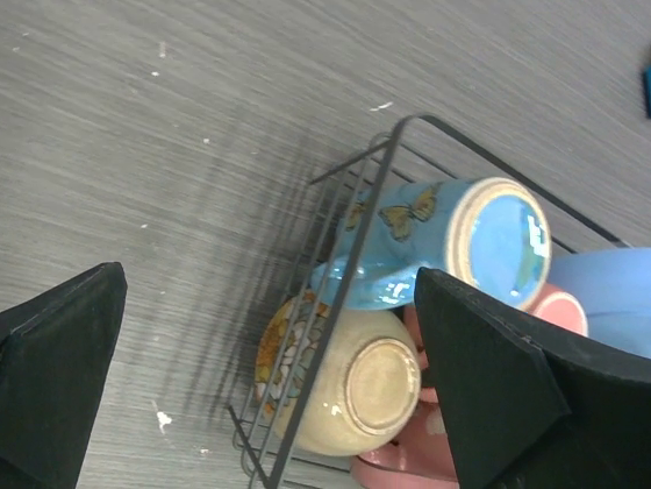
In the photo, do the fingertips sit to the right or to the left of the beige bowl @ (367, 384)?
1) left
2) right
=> 1) left
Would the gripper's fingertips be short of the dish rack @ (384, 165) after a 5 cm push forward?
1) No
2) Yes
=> 2) Yes
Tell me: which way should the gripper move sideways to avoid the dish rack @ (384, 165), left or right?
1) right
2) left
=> 2) left
